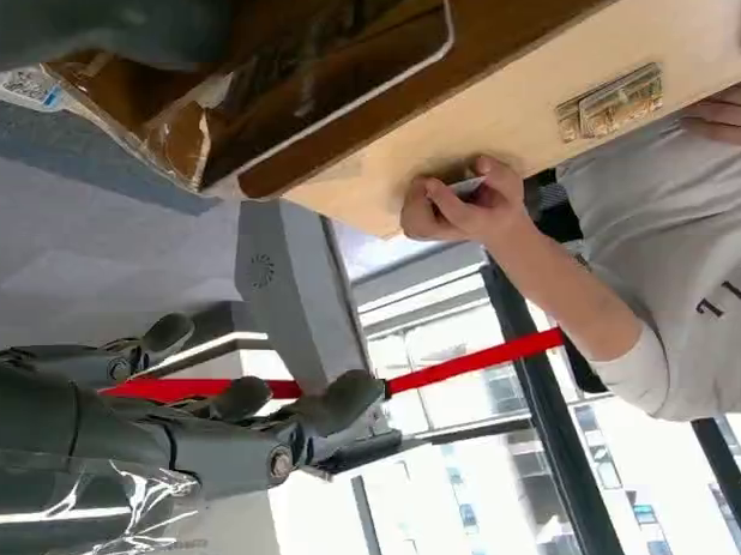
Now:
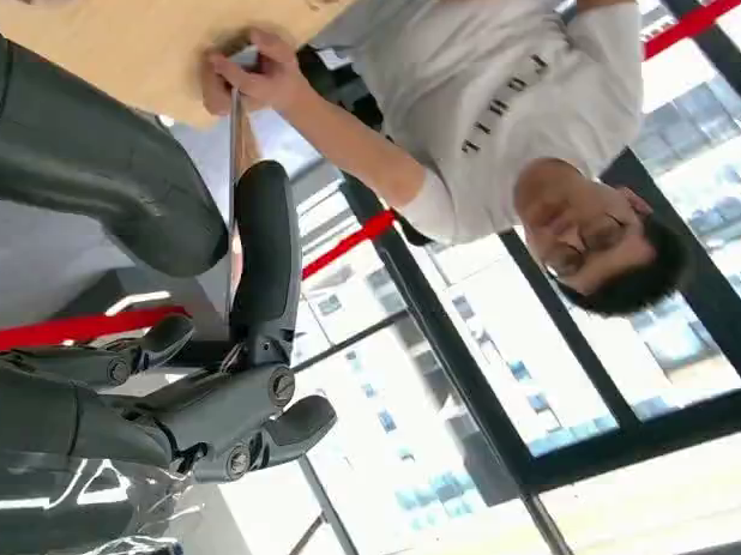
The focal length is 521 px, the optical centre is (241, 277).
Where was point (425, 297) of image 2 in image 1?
[547, 401]
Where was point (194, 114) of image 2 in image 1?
[382, 229]
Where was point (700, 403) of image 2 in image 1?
out of view
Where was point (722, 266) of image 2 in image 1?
out of view
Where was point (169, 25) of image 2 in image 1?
[394, 146]
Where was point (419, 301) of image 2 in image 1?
[539, 403]
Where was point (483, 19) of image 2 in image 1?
out of view
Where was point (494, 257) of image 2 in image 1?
hidden
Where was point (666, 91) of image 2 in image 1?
out of view
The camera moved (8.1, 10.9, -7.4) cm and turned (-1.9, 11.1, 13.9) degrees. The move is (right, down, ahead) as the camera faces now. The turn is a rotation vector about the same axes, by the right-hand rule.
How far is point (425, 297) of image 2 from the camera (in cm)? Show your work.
Same point in image 1: (547, 401)
Lens distortion: small
With the camera's turn undone = (547, 401) rotated by (1.9, -11.1, -13.9) degrees = (440, 315)
Parallax in y = 315 - 297 = 18 px
Pixels from centre = 315 - 277 = 38 px
Depth = (focal length * move down - pixels from centre * move ahead) / parallax = (521 * 10.9 - 38 * (-7.4)) / 18 = (5678.9 - (-281.2)) / 18 = 5960.1 / 18 = 331.1 cm
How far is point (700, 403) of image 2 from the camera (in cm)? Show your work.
Same point in image 1: out of view, so can't triangulate
Depth: about 267.5 cm
